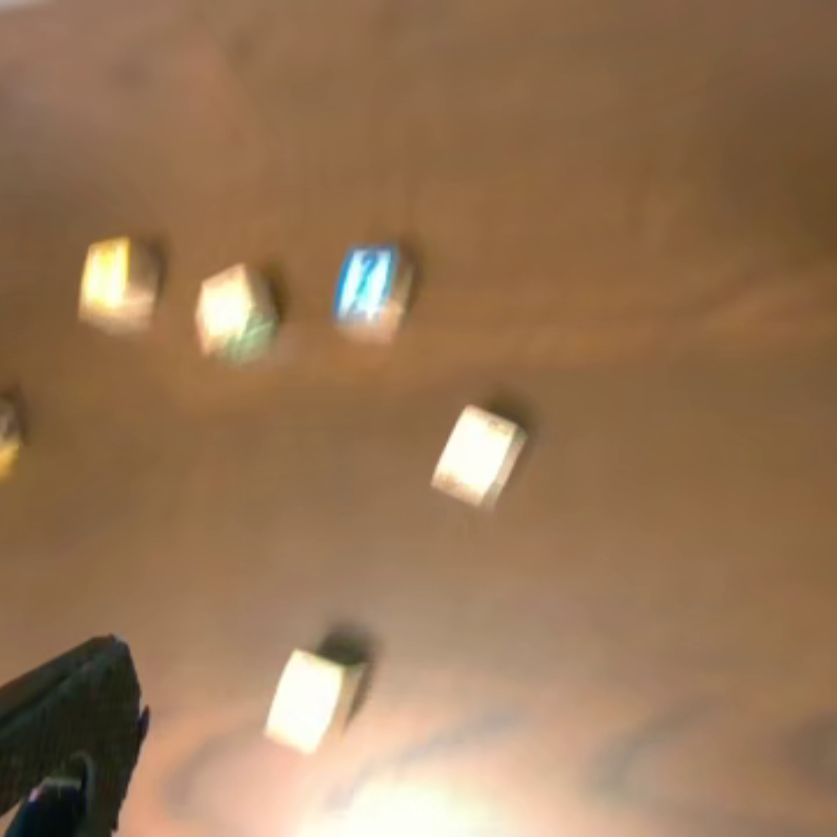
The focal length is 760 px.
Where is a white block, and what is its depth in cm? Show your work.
Position in the image: (319, 682)
Endpoints: (278, 693), (347, 715)
Apparent span = √((347 - 278)² + (715 - 693)²) = 72 px
Real span ≈ 3.6 cm
Depth = focal length × real span / apparent span = 760 × 3.6 / 72 = 38.0 cm
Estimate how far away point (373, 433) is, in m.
0.425
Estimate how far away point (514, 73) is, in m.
0.453
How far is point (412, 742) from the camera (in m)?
0.385
